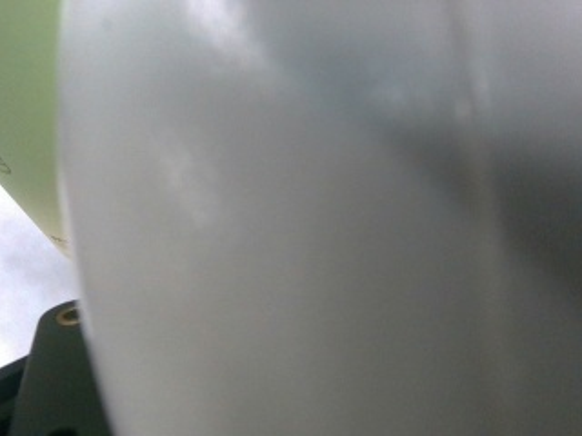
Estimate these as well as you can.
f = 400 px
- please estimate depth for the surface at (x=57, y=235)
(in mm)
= 173
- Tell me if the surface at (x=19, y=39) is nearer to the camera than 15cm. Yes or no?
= Yes.
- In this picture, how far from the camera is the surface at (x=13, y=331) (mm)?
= 210
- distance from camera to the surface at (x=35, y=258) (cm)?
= 23.6
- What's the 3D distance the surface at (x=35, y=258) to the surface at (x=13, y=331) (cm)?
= 4.7
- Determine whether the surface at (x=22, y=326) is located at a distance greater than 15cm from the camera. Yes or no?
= Yes.
